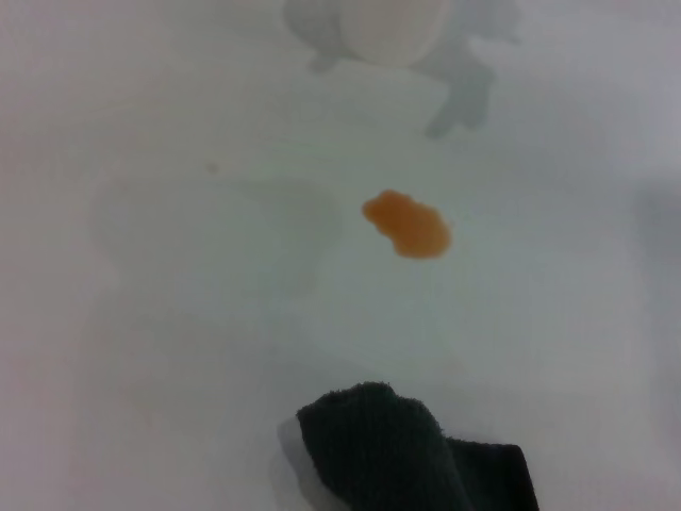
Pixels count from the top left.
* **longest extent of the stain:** 1.6 inches.
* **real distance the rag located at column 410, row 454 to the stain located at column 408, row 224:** 4.8 inches.
